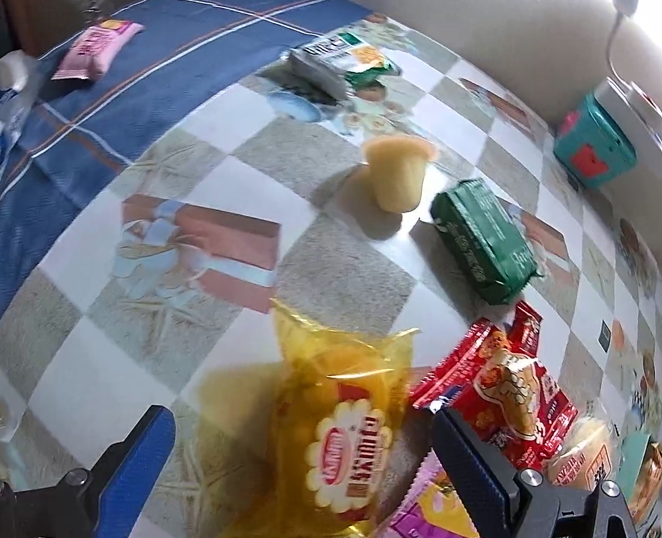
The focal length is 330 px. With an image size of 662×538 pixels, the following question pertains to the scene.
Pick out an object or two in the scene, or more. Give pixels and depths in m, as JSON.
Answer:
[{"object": "table", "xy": [218, 177], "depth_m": 0.176}, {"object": "crinkly yellow plastic snack packet", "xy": [334, 426], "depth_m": 0.100}]

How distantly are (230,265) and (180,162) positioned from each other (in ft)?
0.254

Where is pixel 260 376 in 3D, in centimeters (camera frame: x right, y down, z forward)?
(-3.2, 4.9, 14.0)

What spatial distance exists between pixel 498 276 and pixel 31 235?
278 millimetres

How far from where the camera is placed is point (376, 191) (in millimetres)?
182

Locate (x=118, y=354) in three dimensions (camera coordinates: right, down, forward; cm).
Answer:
(-10.0, 3.7, 12.7)

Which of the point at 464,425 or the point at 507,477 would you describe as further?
the point at 464,425

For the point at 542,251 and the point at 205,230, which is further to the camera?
the point at 542,251

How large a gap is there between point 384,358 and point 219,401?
0.075m

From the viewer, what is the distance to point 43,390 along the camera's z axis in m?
0.108

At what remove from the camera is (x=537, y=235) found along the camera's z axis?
0.745 ft

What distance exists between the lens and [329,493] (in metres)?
0.091

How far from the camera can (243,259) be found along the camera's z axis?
16.0 cm

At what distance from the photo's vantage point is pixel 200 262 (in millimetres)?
155

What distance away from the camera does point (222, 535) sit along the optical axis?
88 mm

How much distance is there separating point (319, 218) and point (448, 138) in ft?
0.470

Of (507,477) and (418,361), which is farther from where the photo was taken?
(418,361)

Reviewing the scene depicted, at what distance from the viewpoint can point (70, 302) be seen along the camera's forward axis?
129 millimetres
